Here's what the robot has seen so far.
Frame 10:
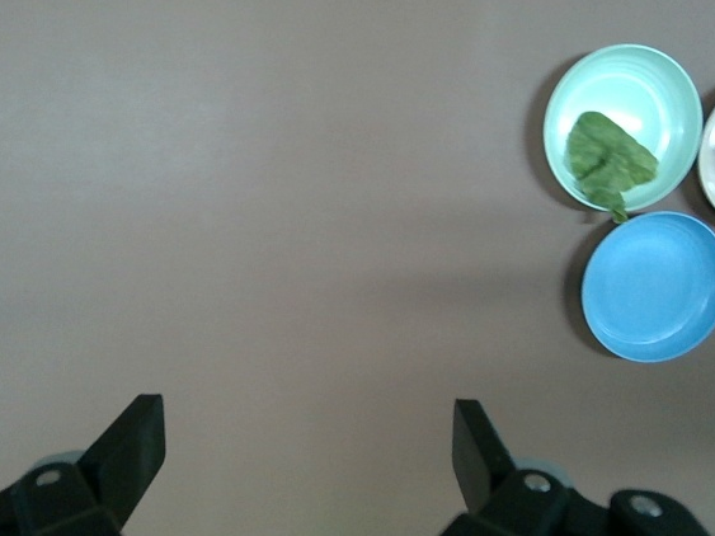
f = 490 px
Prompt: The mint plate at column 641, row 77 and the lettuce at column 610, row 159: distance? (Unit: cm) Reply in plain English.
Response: The direct distance between the mint plate at column 641, row 77 and the lettuce at column 610, row 159 works out to 11.1 cm.

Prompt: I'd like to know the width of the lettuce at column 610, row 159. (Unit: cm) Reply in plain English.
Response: Measured across, the lettuce at column 610, row 159 comes to 10.2 cm.

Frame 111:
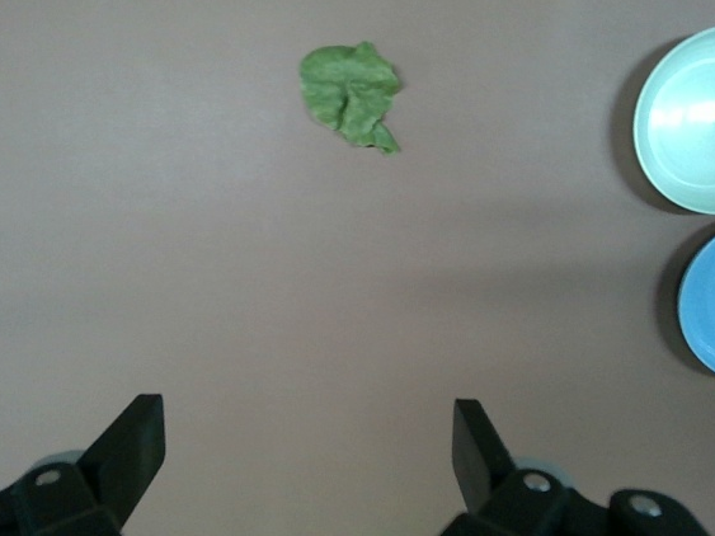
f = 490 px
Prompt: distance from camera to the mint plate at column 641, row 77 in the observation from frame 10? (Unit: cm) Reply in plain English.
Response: The mint plate at column 641, row 77 in the observation from frame 10 lies at roughly 60.0 cm from the camera.

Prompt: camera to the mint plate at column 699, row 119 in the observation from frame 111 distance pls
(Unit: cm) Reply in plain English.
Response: The mint plate at column 699, row 119 in the observation from frame 111 has a depth from the camera of 53.8 cm.

